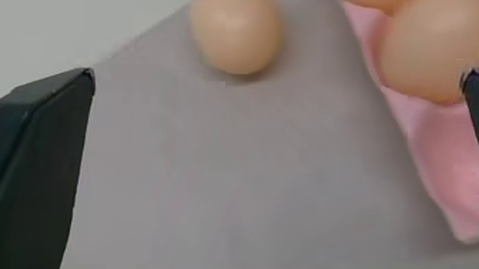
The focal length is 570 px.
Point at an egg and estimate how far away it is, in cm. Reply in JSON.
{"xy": [237, 20], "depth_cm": 22.7}
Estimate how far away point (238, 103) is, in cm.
23.5
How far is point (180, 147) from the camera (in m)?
0.23
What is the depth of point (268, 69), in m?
0.24
